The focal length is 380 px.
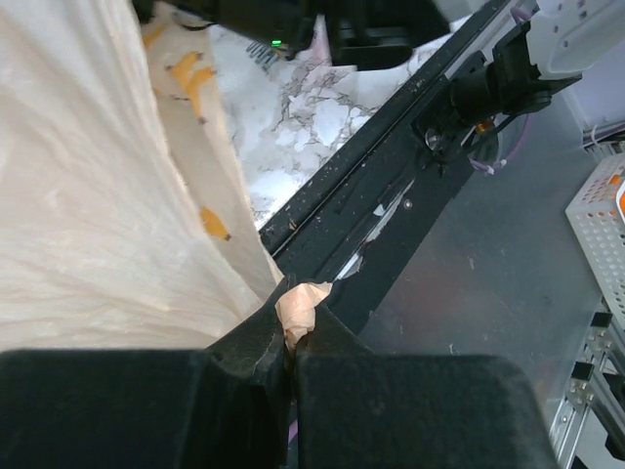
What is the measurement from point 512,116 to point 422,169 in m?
0.165

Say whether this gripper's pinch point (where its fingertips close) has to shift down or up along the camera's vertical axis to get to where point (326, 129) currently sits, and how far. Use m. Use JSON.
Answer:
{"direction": "up", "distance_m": 0.137}

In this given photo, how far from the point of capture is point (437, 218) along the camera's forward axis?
488 millimetres

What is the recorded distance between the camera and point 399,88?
1.559 ft

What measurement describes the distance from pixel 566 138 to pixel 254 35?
0.657m

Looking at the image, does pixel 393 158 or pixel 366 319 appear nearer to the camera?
pixel 366 319

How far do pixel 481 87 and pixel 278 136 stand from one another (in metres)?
0.272

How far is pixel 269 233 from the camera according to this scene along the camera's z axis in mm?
369

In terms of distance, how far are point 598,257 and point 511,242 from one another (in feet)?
0.711

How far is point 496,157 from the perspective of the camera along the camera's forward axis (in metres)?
0.562

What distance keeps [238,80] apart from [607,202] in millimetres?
589

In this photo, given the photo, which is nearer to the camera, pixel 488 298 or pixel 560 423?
pixel 488 298

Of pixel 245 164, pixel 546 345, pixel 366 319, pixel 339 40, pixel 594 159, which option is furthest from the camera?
pixel 594 159

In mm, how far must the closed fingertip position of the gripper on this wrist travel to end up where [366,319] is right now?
283

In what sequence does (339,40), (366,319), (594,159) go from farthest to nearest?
(594,159) → (366,319) → (339,40)

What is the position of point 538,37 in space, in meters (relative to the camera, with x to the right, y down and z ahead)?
(0.224, -0.202, 0.379)

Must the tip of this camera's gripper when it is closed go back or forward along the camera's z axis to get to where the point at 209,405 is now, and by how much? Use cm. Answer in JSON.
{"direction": "back", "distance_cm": 10.7}

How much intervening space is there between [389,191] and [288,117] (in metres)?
0.147

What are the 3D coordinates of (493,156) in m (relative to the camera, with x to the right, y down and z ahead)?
(0.263, -0.121, 0.559)

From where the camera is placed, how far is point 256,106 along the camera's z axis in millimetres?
371

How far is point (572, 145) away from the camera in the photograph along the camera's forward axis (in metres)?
0.686

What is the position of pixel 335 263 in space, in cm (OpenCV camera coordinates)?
(2.1, 2.5, 40.3)

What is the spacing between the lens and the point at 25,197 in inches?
10.30

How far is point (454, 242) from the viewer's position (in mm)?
500

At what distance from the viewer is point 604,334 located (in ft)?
2.198

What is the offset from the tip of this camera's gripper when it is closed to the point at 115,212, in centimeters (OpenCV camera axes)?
(-14.2, -3.9, 13.4)

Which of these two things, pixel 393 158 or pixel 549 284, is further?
pixel 549 284
